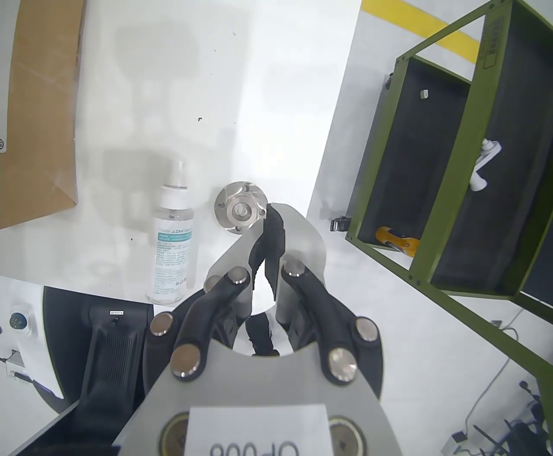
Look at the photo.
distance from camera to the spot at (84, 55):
0.17 meters
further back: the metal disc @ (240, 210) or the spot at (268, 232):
The metal disc @ (240, 210)
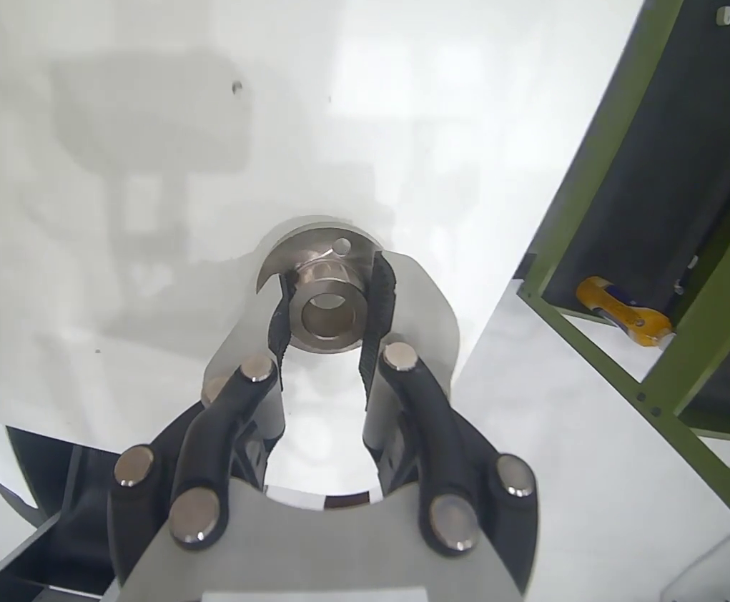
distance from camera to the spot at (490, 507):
0.07 meters
